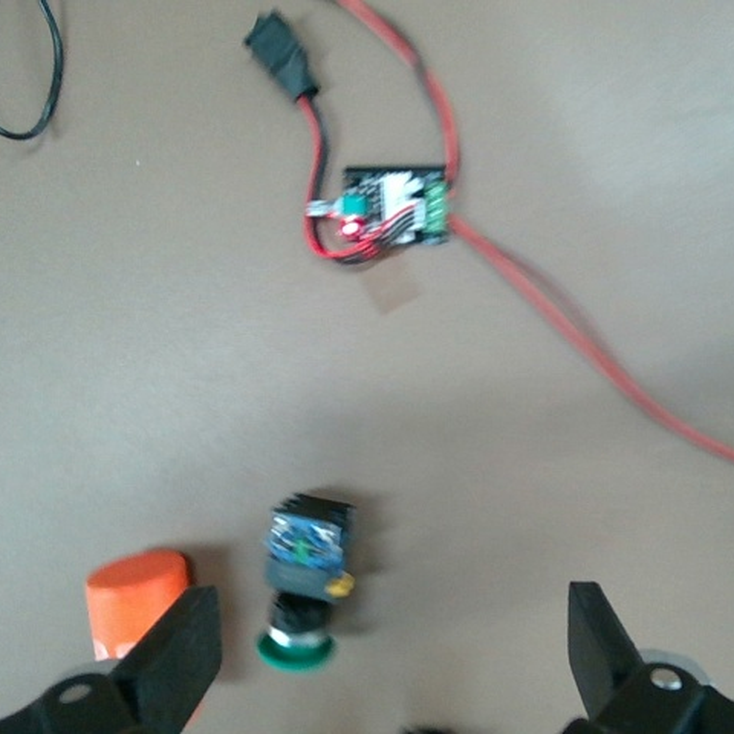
Which side of the frame, right or left, is free of the orange cylinder @ (135, 597)?
1: left 2: right
2
Asked which side of the green button @ (303, 587) the orange cylinder @ (135, 597) is on, which answer would be the truth, left or right?
1: right 2: left
2
